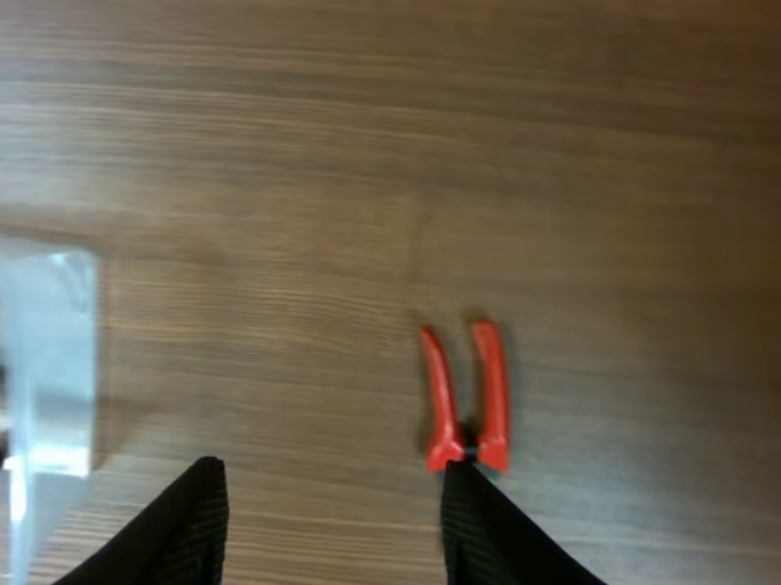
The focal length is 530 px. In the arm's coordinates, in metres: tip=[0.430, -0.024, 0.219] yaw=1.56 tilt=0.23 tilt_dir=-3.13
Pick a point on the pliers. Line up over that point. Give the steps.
Pliers: pixel (458, 444)
Spot straight below the gripper: (338, 273)
Error right in the image ≈ 0.076 m
Error up in the image ≈ -0.108 m
Image right, in the arm's axes = (cos(yaw), sin(yaw)) = (cos(1.56), sin(1.56)) = (0.011, 1.000)
Image up, in the arm's axes = (-sin(yaw), cos(yaw)) = (-1.000, 0.011)
Move = error right * image right + error up * image up = 0.076 * (0.011, 1.000) + (-0.108) * (-1.000, 0.011) = (0.109, 0.075) m
Target = tip + move = (0.430, -0.024) + (0.109, 0.075) = (0.539, 0.051) m
Distance to move = sqrt(0.109^2 + 0.075^2) = 0.132 m
Lined up before the move (within 0.02 m)? 0.132 >= 0.02, so no
